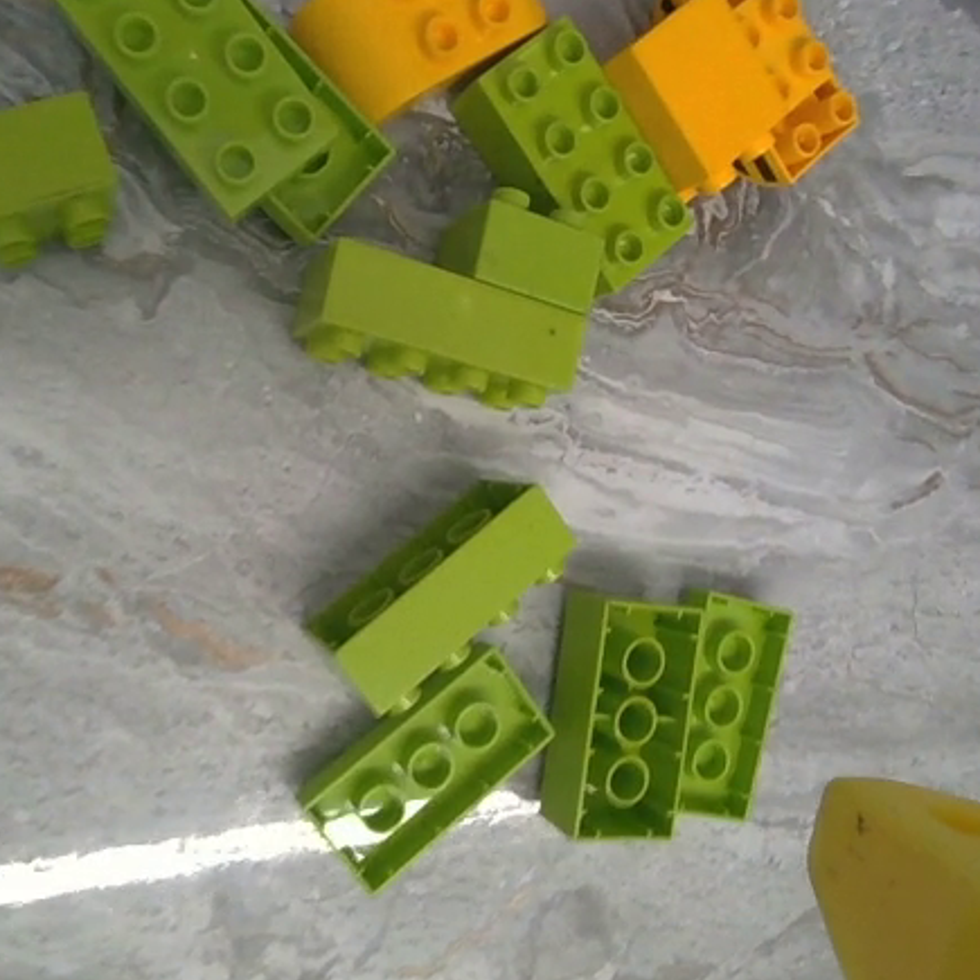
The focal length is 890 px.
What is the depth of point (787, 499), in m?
0.273
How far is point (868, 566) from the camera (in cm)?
28.4
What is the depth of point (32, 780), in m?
0.208
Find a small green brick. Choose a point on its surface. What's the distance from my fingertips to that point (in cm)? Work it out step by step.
Where the fingertips would meet: pixel (388, 827), depth ≈ 9.3 cm
Small green brick: pixel (422, 769), depth ≈ 23.1 cm
Ahead = object depth - fingertip depth = 23.1 - 9.3 = 13.8 cm
Right of the fingertips ≈ 1.1 cm
Down from the fingertips ≈ 3.7 cm
Total distance = sqrt(ahead^2 + right^2 + down^2) = sqrt(13.8^2 + 1.1^2 + 3.7^2) = 14.3 cm
